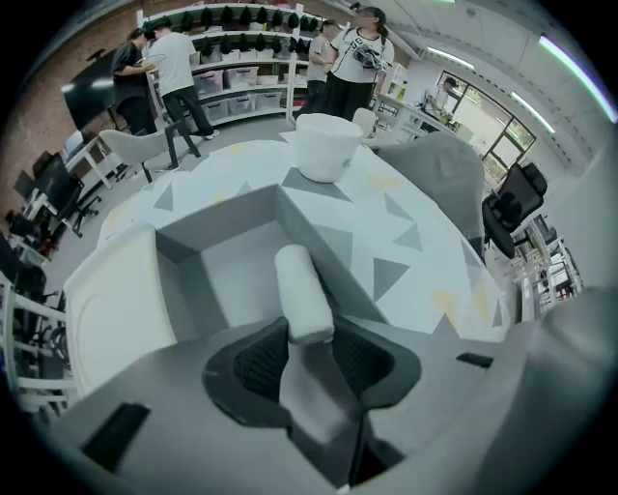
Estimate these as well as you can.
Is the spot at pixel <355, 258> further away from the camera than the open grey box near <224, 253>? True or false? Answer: true
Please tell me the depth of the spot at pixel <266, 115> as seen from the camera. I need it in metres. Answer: Maybe 2.149 metres.
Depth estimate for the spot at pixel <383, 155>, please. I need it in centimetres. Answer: Roughly 47.0 centimetres from the viewpoint.
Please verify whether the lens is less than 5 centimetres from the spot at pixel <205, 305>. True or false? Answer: false
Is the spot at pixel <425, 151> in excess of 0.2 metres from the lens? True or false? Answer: true
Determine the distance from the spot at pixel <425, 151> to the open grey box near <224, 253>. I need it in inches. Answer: Looks like 29.2 inches.
